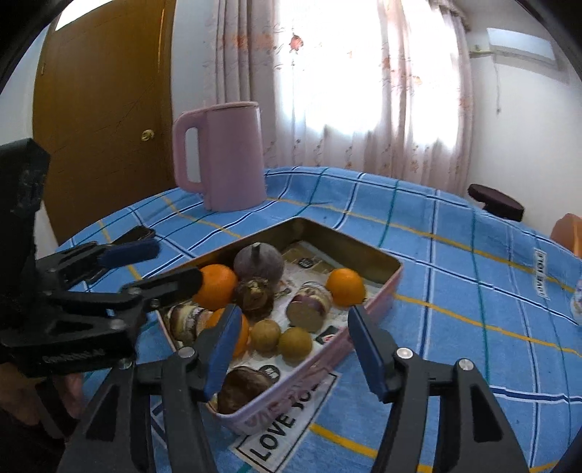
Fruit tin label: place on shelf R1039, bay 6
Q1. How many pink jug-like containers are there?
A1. There is one pink jug-like container.

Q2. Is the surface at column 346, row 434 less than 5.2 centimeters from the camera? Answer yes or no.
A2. No.

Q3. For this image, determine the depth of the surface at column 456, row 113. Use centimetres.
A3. 134

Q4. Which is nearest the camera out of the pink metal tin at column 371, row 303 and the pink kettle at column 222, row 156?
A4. pink metal tin

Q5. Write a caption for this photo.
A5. A black gripper reaches towards an open tin of mixed fruit on a checked cloth.

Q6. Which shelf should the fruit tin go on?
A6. Shelf R1039

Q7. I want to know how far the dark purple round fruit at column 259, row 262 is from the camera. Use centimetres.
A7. 21

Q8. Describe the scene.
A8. A black gripper is beside an open tin holding round items in orange, dark purple and brown-green. The tin sits on a blue checked cloth, with a pink jug-like container behind it. In the background are a wooden door, a bright curtained window and a white wall unit.

